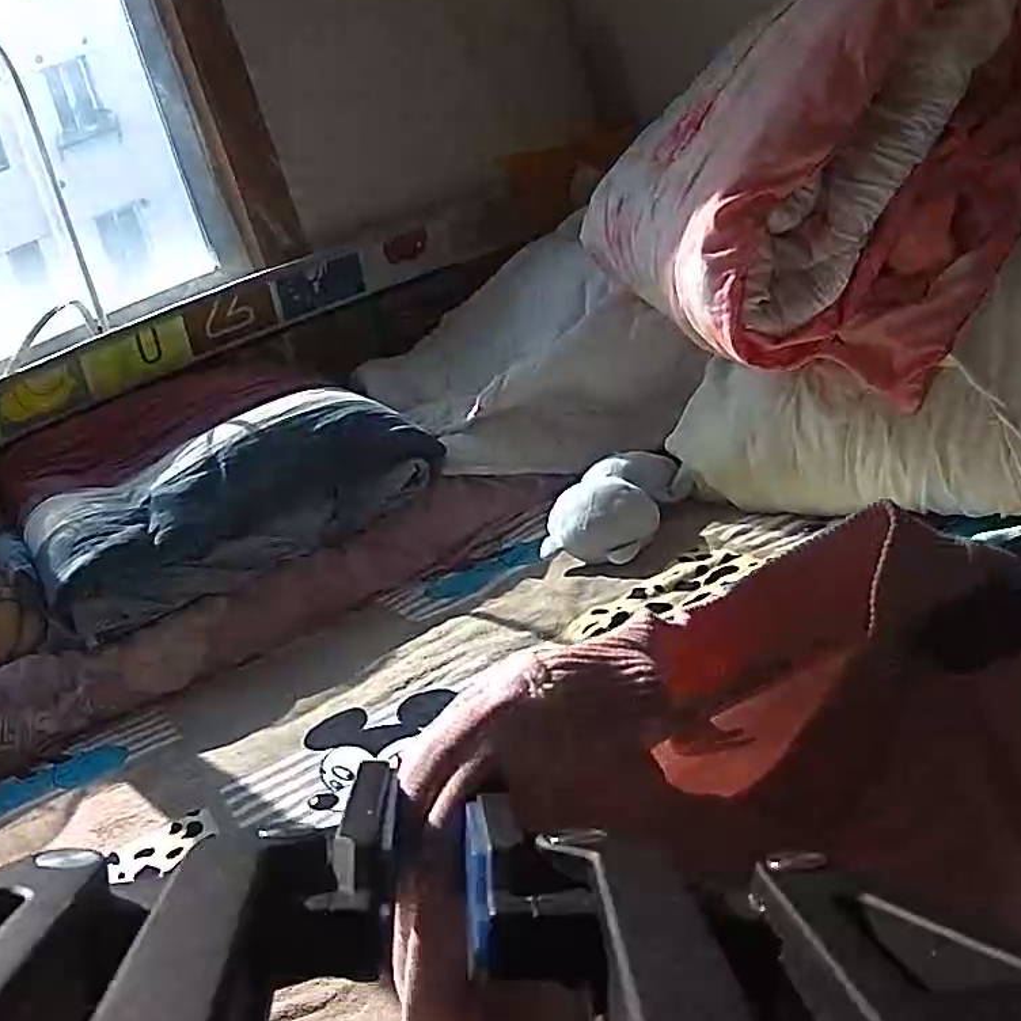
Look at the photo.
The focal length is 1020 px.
How long would a straight line from the blue folded blanket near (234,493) to the small plush toy near (607,513) be? (Unit: inches) Round it. Leave out the unit. 19
Planning a pinch grasp on the small plush toy: how wide is it? (Unit: inches) Round it. Leave out the unit. 4
Quick one: depth of the small plush toy? (Unit: inches) Round it. Leave out the unit. 45
Which has the larger distance to the camera, the blue folded blanket or the pink knitted garment? blue folded blanket
